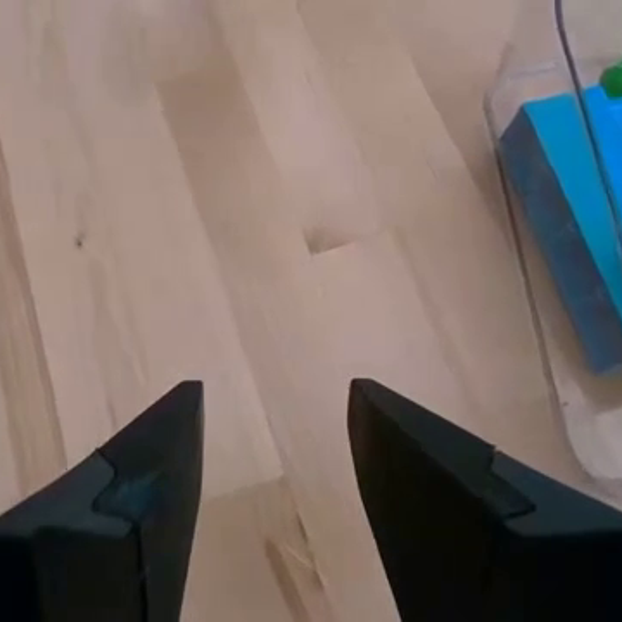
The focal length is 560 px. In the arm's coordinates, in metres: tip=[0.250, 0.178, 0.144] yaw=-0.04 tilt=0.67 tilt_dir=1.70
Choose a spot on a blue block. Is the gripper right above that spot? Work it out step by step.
Blue block: pixel (546, 147)
Going straight down, the gripper lands at: (300, 451)
Offset right in the image ≈ 0.116 m
Offset up in the image ≈ 0.133 m
Image right, in the arm's axes = (cos(yaw), sin(yaw)) = (cos(-0.04), sin(-0.04)) = (0.999, -0.040)
Image up, in the arm's axes = (-sin(yaw), cos(yaw)) = (0.040, 0.999)
Move = offset right × image right + offset up × image up = 0.116 × (0.999, -0.040) + 0.133 × (0.040, 0.999) = (0.121, 0.128) m
Goal = tip + move = (0.250, 0.178) + (0.121, 0.128) = (0.371, 0.306) m
Length of the move = √(0.121² + 0.128²) = 0.176 m
Lined up (within 0.02 m)? 0.176 ≥ 0.02, so no
